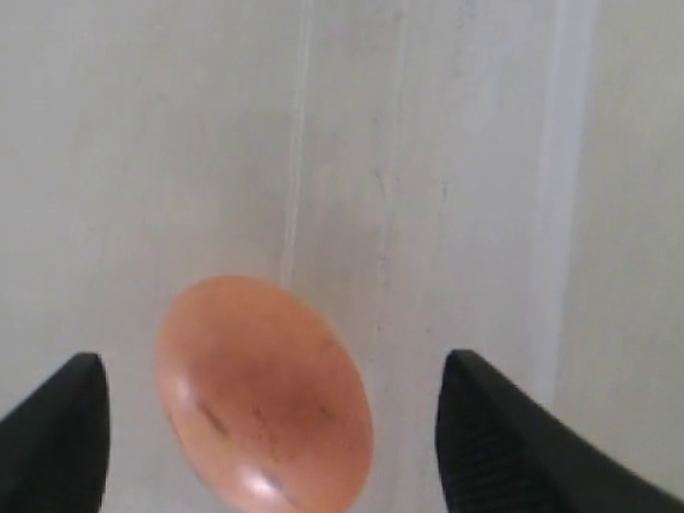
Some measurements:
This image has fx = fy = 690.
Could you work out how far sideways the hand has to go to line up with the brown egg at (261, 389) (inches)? left by 0.1
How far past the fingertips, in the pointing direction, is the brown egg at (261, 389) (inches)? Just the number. 0.8
